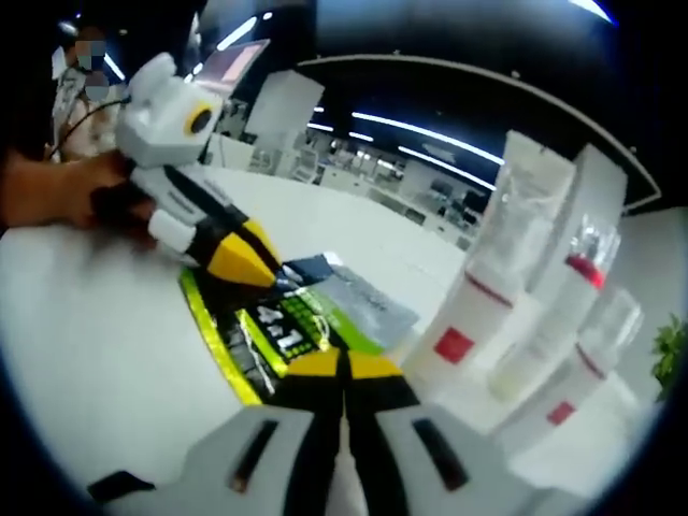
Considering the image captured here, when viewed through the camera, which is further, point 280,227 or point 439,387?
point 280,227

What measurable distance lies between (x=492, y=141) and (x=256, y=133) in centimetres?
456.8

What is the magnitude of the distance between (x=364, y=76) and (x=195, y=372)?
15.090ft

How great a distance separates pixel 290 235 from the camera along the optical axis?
299 millimetres

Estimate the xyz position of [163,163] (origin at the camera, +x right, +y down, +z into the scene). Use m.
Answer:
(-0.136, -0.068, 0.120)

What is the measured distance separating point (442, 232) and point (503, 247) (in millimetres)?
2258

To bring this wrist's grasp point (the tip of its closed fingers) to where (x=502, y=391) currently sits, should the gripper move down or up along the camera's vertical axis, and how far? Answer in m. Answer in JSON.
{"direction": "down", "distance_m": 0.058}

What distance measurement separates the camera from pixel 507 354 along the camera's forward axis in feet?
0.460

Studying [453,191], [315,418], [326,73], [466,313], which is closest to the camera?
[315,418]

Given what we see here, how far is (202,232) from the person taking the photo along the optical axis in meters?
0.128

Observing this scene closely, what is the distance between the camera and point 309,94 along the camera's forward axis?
4.000 metres

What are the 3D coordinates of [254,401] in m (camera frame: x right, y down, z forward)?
(-0.042, 0.070, 0.084)

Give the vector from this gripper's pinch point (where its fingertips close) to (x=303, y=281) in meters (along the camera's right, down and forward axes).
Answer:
(-0.045, -0.032, 0.062)

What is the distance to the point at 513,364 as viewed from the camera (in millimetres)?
126

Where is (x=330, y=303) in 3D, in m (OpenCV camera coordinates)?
(-0.010, 0.040, 0.177)

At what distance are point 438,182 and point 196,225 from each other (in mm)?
5643

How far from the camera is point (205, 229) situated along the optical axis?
12.9 centimetres

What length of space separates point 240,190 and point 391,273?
31.3 centimetres

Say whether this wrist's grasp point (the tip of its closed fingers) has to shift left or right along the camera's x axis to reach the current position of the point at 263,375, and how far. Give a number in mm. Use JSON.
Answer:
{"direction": "left", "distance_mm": 52}

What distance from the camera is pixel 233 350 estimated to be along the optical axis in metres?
0.104

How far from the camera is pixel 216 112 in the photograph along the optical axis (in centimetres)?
12.9

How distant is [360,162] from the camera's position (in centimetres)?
495.1

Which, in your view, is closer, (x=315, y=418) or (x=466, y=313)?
(x=315, y=418)

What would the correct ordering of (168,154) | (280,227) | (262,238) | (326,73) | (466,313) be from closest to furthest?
(466,313)
(168,154)
(262,238)
(280,227)
(326,73)

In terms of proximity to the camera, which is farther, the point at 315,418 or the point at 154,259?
the point at 154,259

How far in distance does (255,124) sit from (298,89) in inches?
46.63

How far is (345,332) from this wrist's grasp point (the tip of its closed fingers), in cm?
2.9
